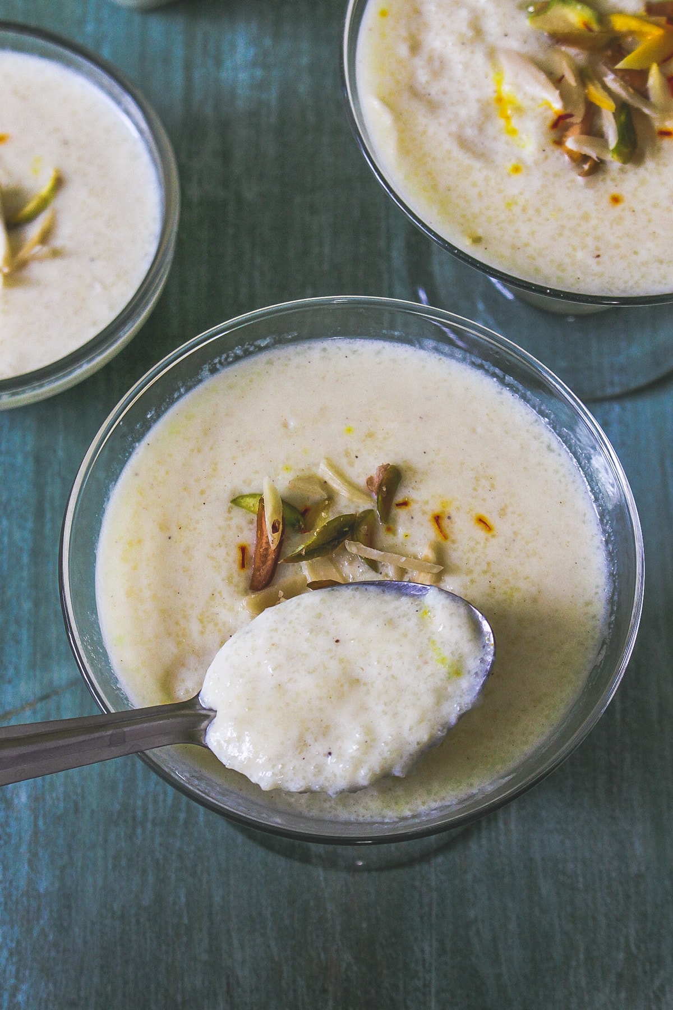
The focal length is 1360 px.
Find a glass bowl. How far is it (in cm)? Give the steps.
Pixel: (374, 329)
Edge pixels: (68, 503), (641, 580)
Apparent size = sqrt((641 - 68)**2 + (580 - 503)**2) = 578 px
True size ~ 10.3 cm
Depth = focal length * true size / apparent size = 1360 * 10.3 / 578 = 24.2 cm
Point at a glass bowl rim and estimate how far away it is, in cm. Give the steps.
Pixel: (482, 335)
Edge pixels: (160, 363), (559, 763)
Apparent size = sqrt((559 - 160)**2 + (763 - 363)**2) = 565 px
True size ~ 9.8 cm
Depth = focal length * true size / apparent size = 1360 * 9.8 / 565 = 23.6 cm
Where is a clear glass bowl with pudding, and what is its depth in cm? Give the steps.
Pixel: (448, 503)
Edge pixels: (77, 479), (642, 600)
Apparent size = sqrt((642 - 77)**2 + (600 - 479)**2) = 578 px
True size ~ 10.2 cm
Depth = focal length * true size / apparent size = 1360 * 10.2 / 578 = 24.0 cm
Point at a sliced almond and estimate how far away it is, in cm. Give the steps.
Pixel: (569, 82)
Edge pixels: (558, 46), (579, 119)
Apparent size = sqrt((579 - 558)**2 + (119 - 46)**2) = 76 px
True size ~ 1.4 cm
Depth = focal length * true size / apparent size = 1360 * 1.4 / 76 = 25.1 cm
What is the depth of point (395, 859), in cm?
25.6
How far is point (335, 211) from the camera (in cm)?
28.3
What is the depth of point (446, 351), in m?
0.25
